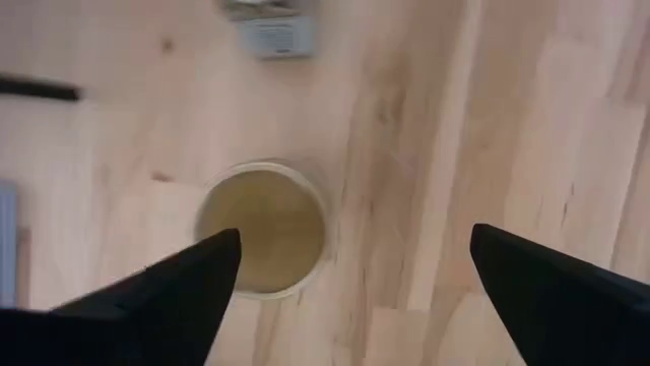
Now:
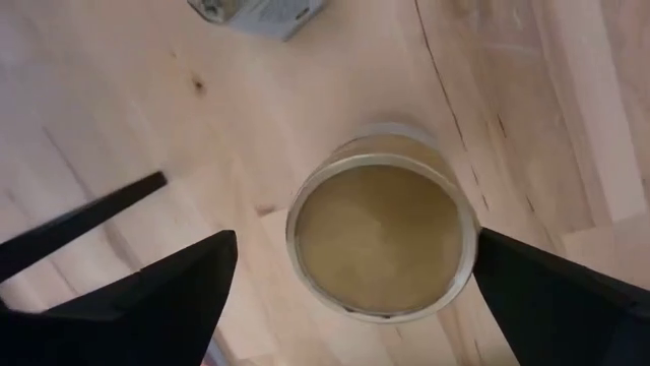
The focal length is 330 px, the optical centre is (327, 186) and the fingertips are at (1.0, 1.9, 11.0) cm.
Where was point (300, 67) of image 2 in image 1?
[261, 85]
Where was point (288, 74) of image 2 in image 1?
[249, 85]
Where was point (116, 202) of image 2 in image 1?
[10, 86]
